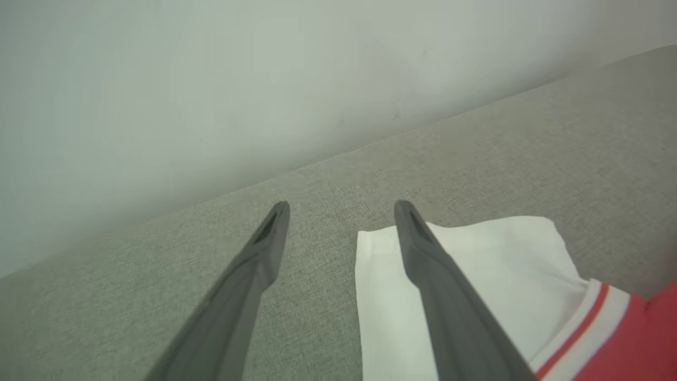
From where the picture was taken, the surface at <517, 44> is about 38.6 cm away.
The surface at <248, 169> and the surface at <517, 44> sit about 45.0 cm from each other.
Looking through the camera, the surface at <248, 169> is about 35.3 cm away.
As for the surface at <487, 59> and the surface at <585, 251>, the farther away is the surface at <487, 59>.
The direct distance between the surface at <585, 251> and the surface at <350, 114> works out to 28.8 cm.
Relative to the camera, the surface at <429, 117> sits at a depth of 42.6 cm.
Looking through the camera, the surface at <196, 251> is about 18.4 cm away.
